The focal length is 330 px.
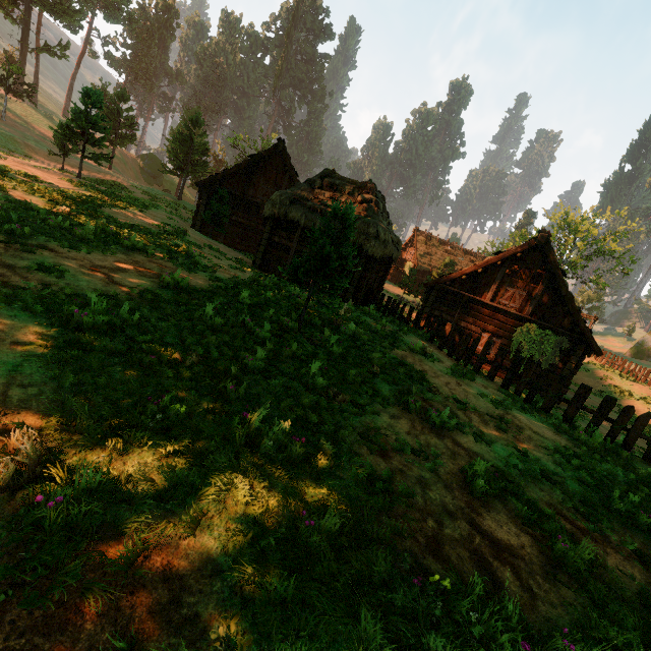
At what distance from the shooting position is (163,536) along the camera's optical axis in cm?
272

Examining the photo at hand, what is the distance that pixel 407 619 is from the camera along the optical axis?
107 inches

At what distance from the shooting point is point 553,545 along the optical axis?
431cm

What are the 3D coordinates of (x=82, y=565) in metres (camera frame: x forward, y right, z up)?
(2.33, -1.74, -1.72)

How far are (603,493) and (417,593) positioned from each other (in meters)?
5.27

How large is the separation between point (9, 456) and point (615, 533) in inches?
317

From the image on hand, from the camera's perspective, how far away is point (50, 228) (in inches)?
375

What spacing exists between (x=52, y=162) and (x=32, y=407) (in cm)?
3626

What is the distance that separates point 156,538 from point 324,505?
1.71 meters

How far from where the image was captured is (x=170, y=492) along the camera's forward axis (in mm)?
3121

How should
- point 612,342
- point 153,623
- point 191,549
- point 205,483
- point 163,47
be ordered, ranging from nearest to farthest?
1. point 153,623
2. point 191,549
3. point 205,483
4. point 612,342
5. point 163,47

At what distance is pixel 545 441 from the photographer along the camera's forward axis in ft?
24.6

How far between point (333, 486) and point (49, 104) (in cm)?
8376

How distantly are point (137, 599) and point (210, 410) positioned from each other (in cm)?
231

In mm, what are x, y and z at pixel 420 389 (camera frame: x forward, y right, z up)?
(8203, 2397, -1602)

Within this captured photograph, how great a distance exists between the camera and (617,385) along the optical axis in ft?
83.0

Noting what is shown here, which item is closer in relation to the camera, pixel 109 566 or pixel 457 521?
pixel 109 566

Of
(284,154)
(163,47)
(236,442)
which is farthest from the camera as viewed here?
(163,47)

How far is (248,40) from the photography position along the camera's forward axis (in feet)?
238

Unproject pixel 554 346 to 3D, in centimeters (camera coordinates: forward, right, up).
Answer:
(1691, 1191, -108)

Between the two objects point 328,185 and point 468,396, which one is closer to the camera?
point 468,396

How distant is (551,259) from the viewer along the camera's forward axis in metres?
16.6

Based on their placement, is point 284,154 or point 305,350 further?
point 284,154
